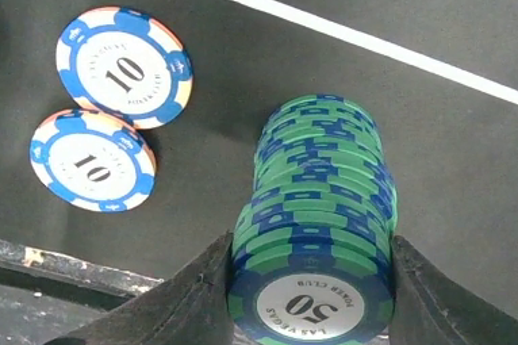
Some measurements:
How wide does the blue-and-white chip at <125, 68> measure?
My estimate is 1.6 inches.

